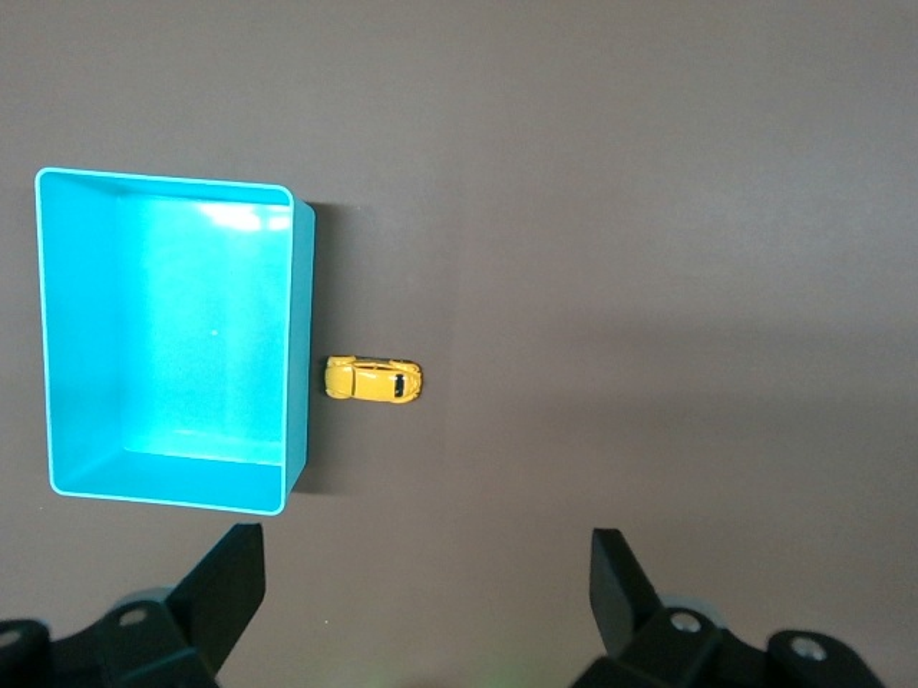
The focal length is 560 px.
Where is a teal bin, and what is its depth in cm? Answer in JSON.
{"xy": [177, 280], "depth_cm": 61.9}
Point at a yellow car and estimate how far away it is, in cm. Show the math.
Location: (352, 379)
Edge pixels: (325, 375), (421, 383)
Size in the image = √((421 - 325)² + (383 - 375)²) = 96 px
Actual size ≈ 10.5 cm
Distance from the camera = focal length × actual size / size in the image = 560 × 10.5 / 96 = 61.2 cm
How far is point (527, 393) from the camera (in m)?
0.629
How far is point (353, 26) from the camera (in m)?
0.567
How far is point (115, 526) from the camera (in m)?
0.671
